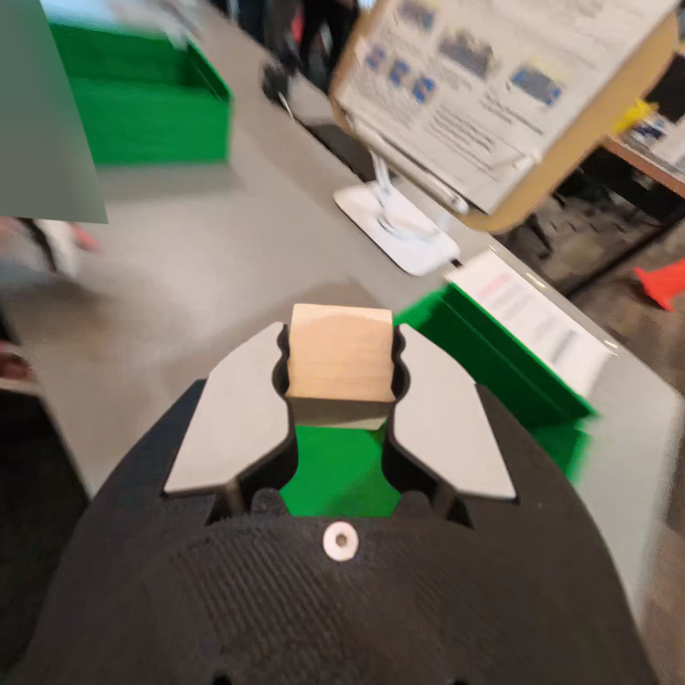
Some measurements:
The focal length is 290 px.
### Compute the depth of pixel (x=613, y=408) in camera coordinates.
0.459 m

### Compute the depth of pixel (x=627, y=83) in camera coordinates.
0.283 m

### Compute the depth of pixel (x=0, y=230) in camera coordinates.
0.267 m

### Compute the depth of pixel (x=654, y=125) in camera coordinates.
1.217 m

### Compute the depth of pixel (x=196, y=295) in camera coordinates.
0.356 m

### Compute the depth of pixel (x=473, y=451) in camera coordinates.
0.071 m

